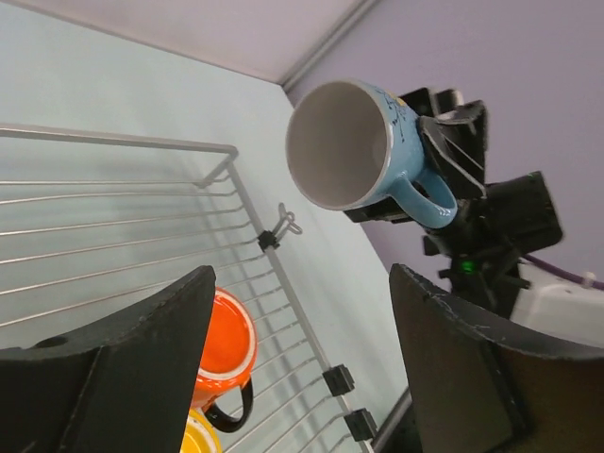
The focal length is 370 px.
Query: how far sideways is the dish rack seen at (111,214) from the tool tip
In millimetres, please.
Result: Seen from the wrist camera, the dish rack seen at (111,214) is offset from the fingertips by 210 mm left.
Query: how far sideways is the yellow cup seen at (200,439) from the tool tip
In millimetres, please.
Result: Seen from the wrist camera, the yellow cup seen at (200,439) is offset from the fingertips by 63 mm left.
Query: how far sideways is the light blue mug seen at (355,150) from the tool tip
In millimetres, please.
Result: Seen from the wrist camera, the light blue mug seen at (355,150) is offset from the fingertips by 40 mm right.
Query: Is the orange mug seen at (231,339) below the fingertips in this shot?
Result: Yes.
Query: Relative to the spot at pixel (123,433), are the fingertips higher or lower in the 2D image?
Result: In the 2D image, the fingertips appear higher than the spot at pixel (123,433).
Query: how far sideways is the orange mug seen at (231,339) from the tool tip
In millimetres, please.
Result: Seen from the wrist camera, the orange mug seen at (231,339) is offset from the fingertips by 54 mm left.
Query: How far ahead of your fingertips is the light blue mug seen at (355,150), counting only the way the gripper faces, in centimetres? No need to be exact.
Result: In the pointing direction, the distance still to close between the jaws and the light blue mug seen at (355,150) is 14 cm.
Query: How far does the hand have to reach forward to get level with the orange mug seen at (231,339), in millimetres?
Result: Measured along the approach axis, the fingertips are short of the orange mug seen at (231,339) by 33 mm.
